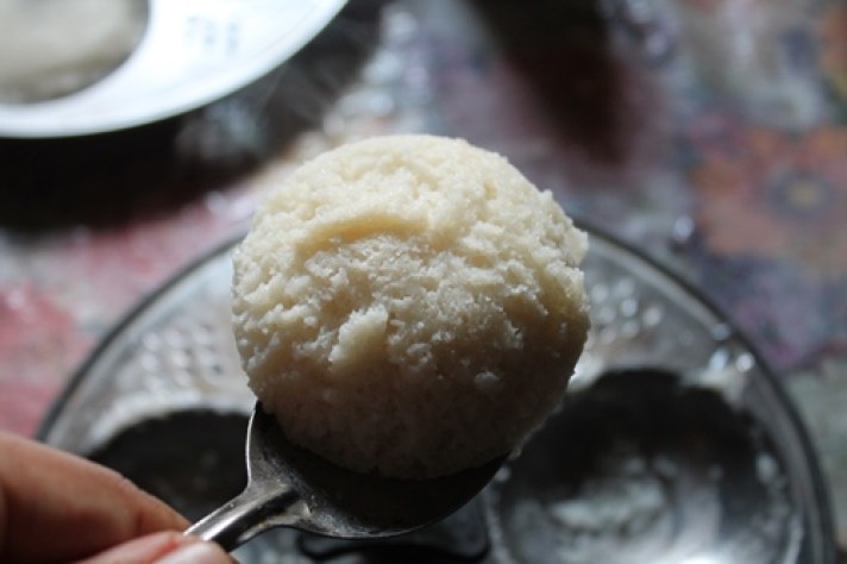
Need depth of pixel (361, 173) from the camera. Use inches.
Maybe 12.0 inches.
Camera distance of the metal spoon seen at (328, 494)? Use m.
Approximately 0.302 meters.
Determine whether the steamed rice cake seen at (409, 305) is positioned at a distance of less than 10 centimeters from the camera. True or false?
False.
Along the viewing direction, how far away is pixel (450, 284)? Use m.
I'd say 0.288 meters.
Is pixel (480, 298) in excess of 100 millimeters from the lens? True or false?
True.
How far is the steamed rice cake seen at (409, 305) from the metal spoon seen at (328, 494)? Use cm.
~4.6 centimeters
